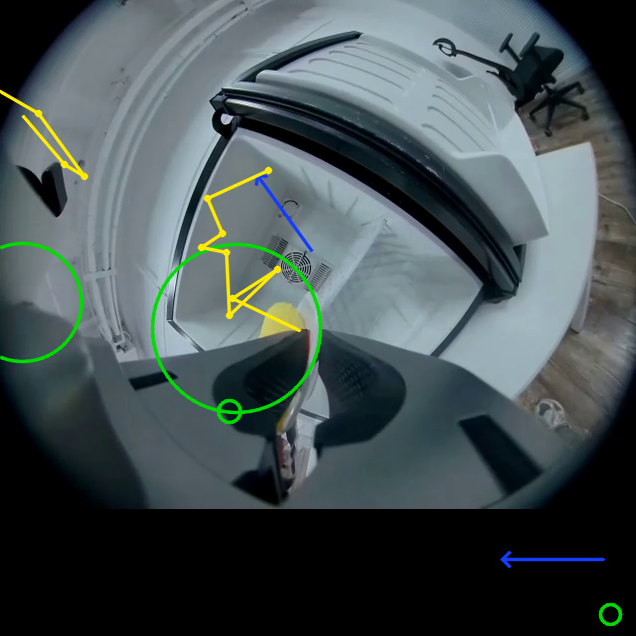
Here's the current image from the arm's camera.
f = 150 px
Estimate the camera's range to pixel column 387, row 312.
About 13.2 inches.
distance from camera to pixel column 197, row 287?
Somewhere near 10.2 inches.
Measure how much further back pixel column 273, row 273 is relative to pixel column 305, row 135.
Roughly 11.1 inches.
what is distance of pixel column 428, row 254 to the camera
Depth: 7.3 inches.
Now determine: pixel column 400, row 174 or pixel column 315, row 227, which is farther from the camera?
It's pixel column 315, row 227.
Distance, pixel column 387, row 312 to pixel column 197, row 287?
Estimated: 17.0 inches.
